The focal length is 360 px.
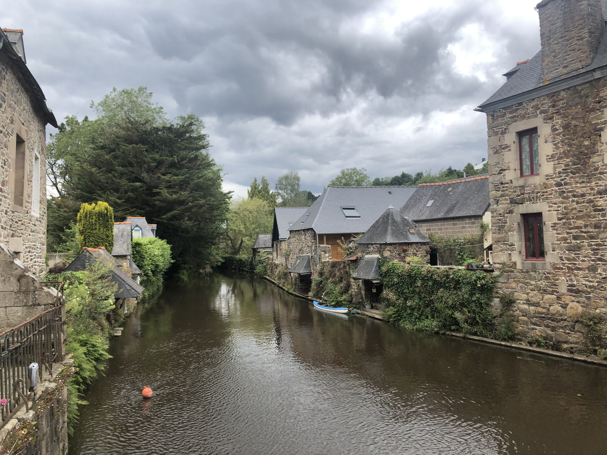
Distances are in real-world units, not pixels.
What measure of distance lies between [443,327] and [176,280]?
92.4 ft

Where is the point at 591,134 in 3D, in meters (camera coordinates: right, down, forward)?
(7.36, -2.39, 9.32)

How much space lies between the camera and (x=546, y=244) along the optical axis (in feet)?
33.3

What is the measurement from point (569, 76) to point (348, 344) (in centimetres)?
1004

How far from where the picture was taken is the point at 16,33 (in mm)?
7465

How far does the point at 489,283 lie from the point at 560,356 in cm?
261

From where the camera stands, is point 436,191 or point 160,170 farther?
point 160,170

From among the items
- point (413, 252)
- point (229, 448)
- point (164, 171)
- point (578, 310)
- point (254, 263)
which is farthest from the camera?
point (254, 263)

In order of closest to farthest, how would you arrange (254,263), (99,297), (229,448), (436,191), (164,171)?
(229,448), (99,297), (436,191), (164,171), (254,263)

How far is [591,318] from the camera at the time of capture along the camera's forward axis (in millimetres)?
9234

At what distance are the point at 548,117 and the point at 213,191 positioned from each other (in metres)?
28.1

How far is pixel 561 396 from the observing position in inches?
302

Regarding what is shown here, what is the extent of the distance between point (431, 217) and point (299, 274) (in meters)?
8.77

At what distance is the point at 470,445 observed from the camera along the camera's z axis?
621 centimetres

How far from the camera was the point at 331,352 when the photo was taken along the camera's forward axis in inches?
456

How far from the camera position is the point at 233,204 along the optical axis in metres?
54.4

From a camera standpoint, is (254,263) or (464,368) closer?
(464,368)

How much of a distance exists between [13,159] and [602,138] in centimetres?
1342

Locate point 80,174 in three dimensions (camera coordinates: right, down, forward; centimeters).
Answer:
(-1809, -429, 2961)

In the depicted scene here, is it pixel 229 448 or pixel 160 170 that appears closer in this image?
pixel 229 448

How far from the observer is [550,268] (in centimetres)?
1010

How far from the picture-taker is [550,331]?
33.1ft

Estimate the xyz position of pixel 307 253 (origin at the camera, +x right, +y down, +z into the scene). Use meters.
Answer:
(0.29, 1.74, 24.33)
